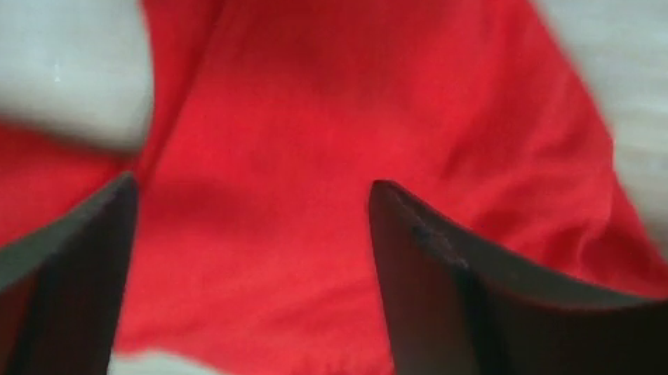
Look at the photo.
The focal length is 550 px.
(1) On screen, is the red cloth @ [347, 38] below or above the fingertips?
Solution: above
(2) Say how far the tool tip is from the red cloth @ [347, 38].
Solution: ~6.1 centimeters
